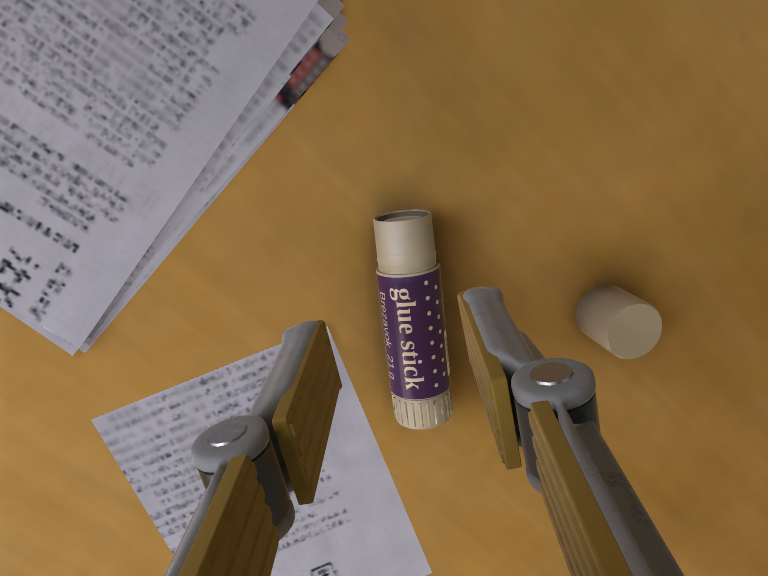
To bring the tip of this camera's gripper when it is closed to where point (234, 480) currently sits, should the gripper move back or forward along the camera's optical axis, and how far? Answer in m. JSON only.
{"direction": "back", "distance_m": 0.057}

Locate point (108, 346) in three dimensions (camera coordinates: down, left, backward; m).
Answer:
(0.023, 0.109, -0.233)

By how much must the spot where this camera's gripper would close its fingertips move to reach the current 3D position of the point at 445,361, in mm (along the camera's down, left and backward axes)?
(7, -21, -66)

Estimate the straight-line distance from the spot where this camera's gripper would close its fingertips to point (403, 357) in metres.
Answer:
0.06

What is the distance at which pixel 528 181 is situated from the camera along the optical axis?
0.24 meters

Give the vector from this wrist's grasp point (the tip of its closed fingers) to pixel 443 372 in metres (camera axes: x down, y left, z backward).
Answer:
(0.011, -0.020, -0.065)

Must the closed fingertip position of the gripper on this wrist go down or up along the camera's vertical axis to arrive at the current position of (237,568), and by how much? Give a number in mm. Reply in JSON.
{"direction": "down", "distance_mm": 27}

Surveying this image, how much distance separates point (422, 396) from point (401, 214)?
0.239 feet

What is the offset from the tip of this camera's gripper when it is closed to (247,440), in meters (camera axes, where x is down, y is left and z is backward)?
(0.010, 0.033, 0.046)

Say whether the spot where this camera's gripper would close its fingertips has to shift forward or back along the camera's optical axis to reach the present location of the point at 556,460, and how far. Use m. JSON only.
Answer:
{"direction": "back", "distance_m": 0.072}

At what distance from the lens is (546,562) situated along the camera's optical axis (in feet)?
0.99

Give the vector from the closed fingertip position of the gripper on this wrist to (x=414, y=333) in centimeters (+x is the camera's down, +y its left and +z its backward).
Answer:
(-0.5, -0.8, -5.5)

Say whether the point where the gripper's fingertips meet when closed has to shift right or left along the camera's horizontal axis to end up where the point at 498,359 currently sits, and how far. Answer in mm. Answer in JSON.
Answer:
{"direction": "right", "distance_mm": 22}

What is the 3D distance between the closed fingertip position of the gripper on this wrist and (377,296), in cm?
7.7

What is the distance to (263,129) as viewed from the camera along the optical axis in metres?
0.22

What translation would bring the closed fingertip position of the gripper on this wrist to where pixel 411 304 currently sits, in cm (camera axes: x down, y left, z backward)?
(-1.6, -0.6, -5.2)

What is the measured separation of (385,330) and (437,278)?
0.097 feet

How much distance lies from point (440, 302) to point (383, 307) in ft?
0.07

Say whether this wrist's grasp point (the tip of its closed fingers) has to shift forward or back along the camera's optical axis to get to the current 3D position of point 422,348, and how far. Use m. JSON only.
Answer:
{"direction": "forward", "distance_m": 0.057}

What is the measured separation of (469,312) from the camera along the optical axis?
0.543 ft
